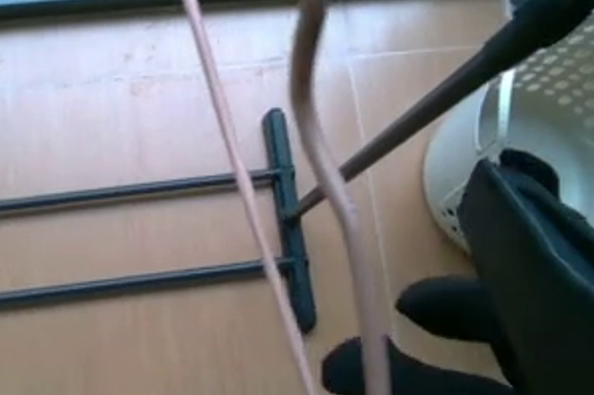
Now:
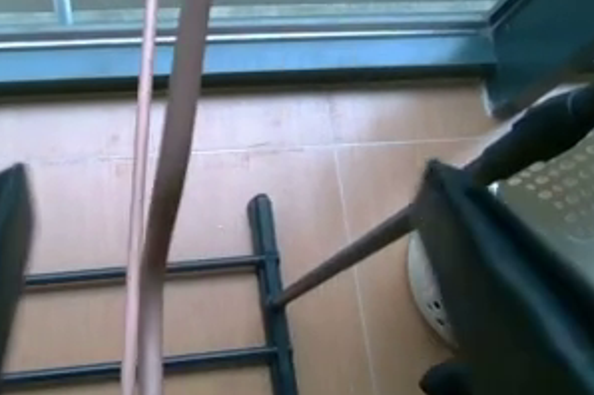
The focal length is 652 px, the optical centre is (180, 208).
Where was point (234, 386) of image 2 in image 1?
[251, 296]
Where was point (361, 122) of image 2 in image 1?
[378, 32]
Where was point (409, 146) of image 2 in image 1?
[426, 54]
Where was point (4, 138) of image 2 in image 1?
[19, 62]
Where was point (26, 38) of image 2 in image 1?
out of view
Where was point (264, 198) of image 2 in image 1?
[278, 113]
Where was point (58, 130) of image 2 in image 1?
[71, 51]
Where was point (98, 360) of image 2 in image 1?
[116, 274]
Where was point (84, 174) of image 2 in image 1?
[99, 94]
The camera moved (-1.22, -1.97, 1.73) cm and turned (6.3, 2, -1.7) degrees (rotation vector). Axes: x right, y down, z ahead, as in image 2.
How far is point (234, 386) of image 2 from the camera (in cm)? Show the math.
Same point in image 1: (251, 296)
Lens distortion: small
Corrected for the turn = (251, 296) rotated by (-6.3, -2, 1.7) degrees = (226, 372)
Parallax in y = 372 - 386 = -14 px
Pixels from centre = 372 - 208 = 164 px
Depth = (focal length · move down - pixels from centre · move ahead) / parallax = (652 · (-1.97) - 164 · 1.73) / (-14) = (-1284.44 - 283.72) / (-14) = -1568.16 / (-14) = 112.0 cm
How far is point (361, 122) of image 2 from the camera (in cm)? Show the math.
Same point in image 1: (378, 32)
Lens distortion: small
Corrected for the turn = (378, 32) rotated by (-6.3, -2, 1.7) degrees = (353, 114)
Parallax in x = 353 - 361 = -8 px, too small to triangulate
Depth ≈ 128.7 cm
